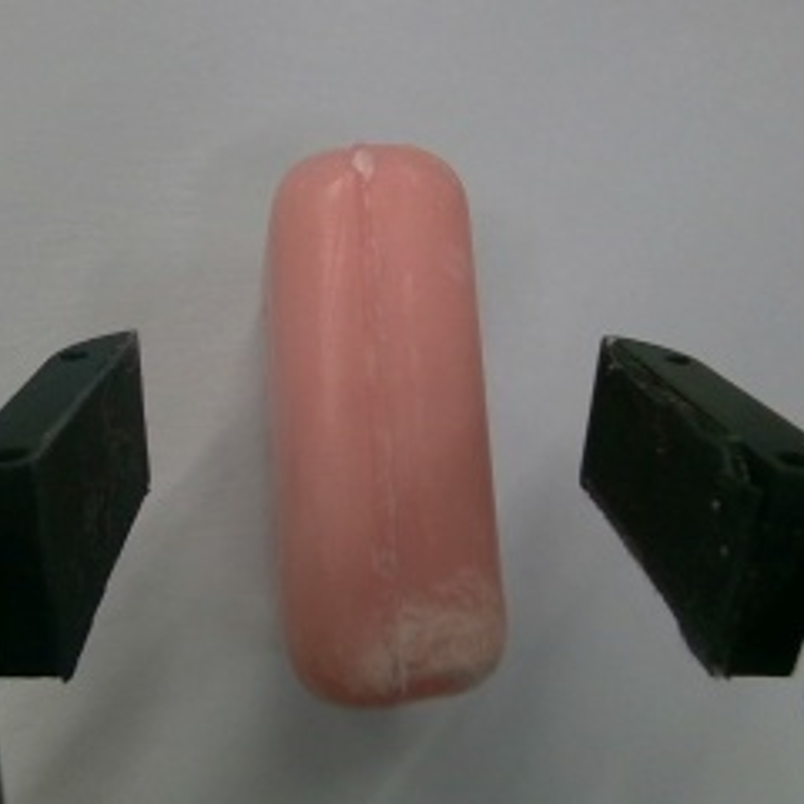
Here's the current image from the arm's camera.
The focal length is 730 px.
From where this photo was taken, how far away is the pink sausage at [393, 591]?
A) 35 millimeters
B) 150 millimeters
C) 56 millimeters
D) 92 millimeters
D)

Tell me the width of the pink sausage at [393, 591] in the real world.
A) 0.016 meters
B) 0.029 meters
B)

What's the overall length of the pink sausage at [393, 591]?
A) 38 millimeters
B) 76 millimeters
B)

